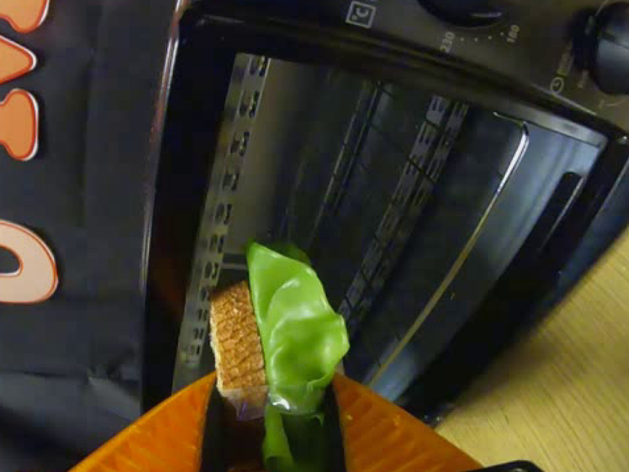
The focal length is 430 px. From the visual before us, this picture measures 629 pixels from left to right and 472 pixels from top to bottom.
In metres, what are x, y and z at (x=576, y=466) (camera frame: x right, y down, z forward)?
(0.134, 0.134, 0.154)

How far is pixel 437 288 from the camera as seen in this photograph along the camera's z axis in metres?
0.216

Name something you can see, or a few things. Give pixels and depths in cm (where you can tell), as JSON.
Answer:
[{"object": "rack", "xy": [388, 172]}, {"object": "door", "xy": [572, 237], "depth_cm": 15.8}, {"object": "oven", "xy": [388, 106]}, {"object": "green lettuce leaf", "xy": [298, 330]}]

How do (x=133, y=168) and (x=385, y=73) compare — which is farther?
(x=133, y=168)

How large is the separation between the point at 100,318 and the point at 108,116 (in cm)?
53.7

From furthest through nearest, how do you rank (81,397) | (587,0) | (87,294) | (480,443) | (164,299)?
(81,397)
(87,294)
(480,443)
(164,299)
(587,0)

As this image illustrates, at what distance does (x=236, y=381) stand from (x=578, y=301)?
0.161m

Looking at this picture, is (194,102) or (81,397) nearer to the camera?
(194,102)

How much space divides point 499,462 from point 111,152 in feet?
2.029

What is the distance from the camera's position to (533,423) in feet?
0.621

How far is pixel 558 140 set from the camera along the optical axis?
0.467 feet

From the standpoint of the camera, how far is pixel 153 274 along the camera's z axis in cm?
12.2

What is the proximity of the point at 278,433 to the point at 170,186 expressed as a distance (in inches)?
3.27

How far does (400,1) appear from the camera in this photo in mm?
76

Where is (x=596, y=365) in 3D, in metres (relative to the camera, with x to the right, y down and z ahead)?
(0.133, 0.072, 0.162)

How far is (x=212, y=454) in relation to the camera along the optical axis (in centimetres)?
9.0

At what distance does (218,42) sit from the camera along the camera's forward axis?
0.251ft

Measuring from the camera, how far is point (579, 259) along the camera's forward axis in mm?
159
